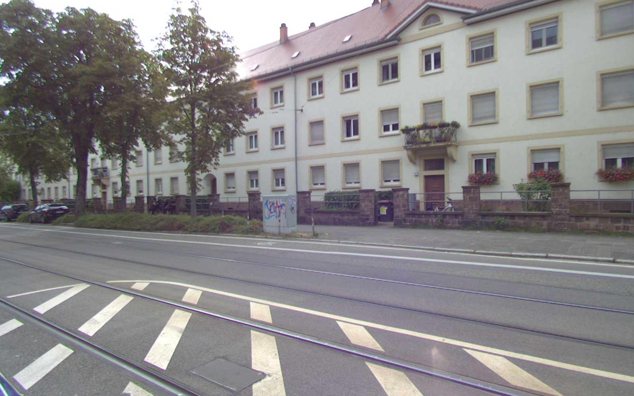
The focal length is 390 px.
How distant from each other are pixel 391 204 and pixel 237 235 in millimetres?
8125

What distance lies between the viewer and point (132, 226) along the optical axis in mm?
20251

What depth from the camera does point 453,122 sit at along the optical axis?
20.1 m

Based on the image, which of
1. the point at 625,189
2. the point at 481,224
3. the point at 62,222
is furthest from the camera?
the point at 62,222

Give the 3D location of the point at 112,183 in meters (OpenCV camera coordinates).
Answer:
(-23.19, -1.59, 44.20)

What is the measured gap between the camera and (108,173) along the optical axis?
44.8 meters

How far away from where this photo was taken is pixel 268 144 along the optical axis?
1152 inches

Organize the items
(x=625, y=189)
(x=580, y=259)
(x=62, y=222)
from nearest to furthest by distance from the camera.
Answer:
(x=580, y=259)
(x=625, y=189)
(x=62, y=222)

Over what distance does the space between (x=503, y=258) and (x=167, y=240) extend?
11.1m

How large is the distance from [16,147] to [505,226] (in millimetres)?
36518

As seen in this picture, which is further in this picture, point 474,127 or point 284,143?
point 284,143

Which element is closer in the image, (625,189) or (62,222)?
(625,189)

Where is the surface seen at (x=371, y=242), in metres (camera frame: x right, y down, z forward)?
(1.74, 1.39, 12.49)

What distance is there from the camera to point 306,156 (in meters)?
27.1

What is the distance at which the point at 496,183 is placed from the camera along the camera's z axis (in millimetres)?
19700

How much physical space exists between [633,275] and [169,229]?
16804 mm

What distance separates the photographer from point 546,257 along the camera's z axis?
9453mm

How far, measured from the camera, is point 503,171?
19.5 m

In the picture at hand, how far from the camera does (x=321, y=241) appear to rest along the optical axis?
43.7 ft

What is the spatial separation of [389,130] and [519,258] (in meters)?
15.4

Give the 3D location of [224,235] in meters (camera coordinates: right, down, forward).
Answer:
(-3.81, 1.51, 15.99)

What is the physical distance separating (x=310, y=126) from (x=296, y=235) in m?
13.8

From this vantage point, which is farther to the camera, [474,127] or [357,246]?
[474,127]
